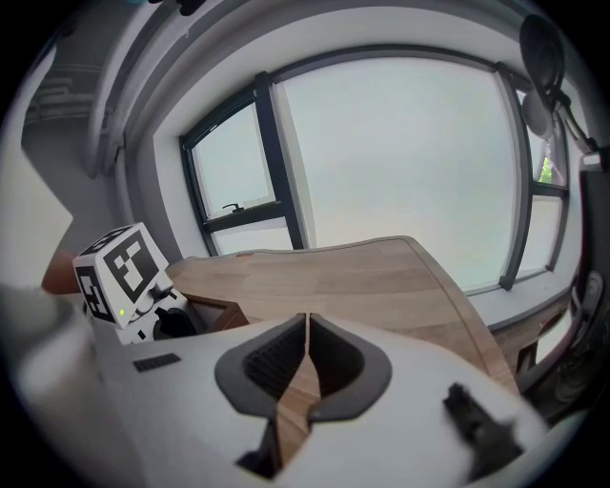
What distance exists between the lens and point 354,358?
0.188 feet

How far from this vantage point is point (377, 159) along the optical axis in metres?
0.685

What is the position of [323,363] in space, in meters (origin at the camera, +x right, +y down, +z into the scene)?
(0.011, 0.081, 0.079)

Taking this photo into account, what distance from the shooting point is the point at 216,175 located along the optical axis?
0.998 metres

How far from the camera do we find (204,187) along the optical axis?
1.078 meters

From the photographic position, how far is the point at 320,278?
13.27 inches

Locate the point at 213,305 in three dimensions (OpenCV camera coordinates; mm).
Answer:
(-124, 82, 161)

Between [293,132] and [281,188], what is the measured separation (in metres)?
0.366

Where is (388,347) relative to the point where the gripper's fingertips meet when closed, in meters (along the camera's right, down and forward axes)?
(0.046, -0.003, -0.052)

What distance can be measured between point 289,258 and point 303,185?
0.549 m

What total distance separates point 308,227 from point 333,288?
27.01 inches

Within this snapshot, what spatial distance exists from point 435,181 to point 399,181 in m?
0.219

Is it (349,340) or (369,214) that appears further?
(369,214)

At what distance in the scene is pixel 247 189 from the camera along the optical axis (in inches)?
38.52

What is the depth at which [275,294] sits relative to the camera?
313mm

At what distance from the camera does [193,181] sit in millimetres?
1023

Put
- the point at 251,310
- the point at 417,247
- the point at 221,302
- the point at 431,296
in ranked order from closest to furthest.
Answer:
the point at 221,302
the point at 431,296
the point at 251,310
the point at 417,247

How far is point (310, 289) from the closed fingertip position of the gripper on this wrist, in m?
0.207

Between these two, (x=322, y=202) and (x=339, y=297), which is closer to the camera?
(x=339, y=297)

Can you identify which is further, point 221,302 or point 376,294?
point 376,294

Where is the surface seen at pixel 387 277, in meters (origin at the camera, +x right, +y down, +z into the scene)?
(0.170, 0.074, 0.279)

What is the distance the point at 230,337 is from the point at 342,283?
26.9 centimetres

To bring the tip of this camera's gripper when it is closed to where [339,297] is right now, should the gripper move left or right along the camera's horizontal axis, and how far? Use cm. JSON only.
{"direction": "right", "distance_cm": 6.9}

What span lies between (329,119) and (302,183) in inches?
16.29

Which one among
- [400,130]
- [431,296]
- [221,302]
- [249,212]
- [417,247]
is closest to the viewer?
[221,302]

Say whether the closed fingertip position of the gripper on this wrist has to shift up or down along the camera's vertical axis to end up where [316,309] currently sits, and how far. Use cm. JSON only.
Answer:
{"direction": "down", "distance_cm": 6.6}

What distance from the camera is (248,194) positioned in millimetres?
995
